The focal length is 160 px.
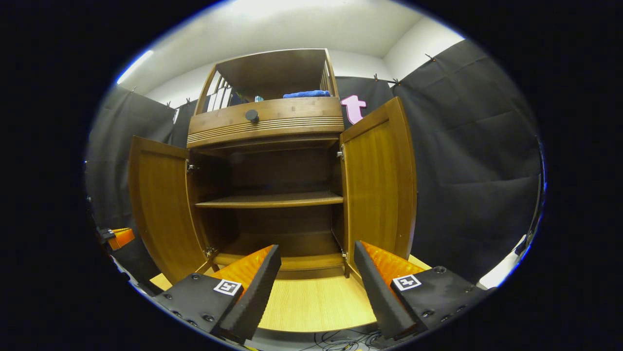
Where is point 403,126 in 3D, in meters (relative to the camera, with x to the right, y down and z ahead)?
(0.141, -0.092, 0.198)

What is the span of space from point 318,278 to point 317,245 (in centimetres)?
19.7

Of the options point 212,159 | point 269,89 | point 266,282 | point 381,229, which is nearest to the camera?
point 266,282

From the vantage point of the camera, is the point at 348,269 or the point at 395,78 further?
the point at 395,78

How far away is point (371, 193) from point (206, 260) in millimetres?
649

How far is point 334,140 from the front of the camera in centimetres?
52.3

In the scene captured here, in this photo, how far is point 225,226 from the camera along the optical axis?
2.195ft

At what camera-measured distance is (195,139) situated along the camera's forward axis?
40.4 centimetres

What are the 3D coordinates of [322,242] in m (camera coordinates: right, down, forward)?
(0.054, 0.369, 0.741)

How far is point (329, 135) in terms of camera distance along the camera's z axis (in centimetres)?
48.8

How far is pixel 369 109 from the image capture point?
101.9 cm

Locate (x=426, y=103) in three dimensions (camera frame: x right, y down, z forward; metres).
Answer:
(0.860, -0.645, 0.794)

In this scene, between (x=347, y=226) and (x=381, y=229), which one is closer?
(x=381, y=229)

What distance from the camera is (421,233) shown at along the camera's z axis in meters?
0.88

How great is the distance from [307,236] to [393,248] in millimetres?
663

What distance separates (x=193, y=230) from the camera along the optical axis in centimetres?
41.1

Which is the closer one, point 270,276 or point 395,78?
point 270,276

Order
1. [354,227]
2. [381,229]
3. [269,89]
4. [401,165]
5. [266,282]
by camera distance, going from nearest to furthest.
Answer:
[266,282]
[401,165]
[381,229]
[354,227]
[269,89]

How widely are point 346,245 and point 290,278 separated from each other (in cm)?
30.8

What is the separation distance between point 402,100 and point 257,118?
49.58 inches

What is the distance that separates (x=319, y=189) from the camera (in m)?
0.84

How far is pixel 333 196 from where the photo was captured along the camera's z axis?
58.2cm

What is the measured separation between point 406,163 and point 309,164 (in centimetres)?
64.5
